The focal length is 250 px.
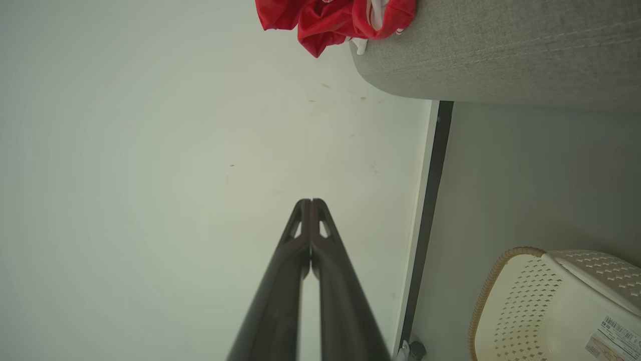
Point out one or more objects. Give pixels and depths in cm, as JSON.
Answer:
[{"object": "seat", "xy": [500, 50], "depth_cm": 15.7}]

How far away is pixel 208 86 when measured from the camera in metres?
0.549

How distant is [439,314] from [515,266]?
50.1cm

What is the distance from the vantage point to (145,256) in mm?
707

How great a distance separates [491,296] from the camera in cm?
41.7

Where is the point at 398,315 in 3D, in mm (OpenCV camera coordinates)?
(304, 457, 940)

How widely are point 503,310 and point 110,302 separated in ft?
3.528

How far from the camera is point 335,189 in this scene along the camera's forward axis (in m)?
0.692

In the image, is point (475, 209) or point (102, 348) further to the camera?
point (102, 348)

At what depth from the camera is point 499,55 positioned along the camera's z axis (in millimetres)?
160

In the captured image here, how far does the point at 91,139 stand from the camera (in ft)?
1.825

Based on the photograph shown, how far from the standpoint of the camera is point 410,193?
724 mm

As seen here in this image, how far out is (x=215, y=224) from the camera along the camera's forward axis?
700 mm

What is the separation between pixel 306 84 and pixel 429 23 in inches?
16.12

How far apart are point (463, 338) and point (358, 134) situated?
2.139 ft

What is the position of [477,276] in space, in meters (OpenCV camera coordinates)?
(0.405, 0.202, 0.618)

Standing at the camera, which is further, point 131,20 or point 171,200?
point 171,200

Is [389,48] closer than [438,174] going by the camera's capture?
Yes
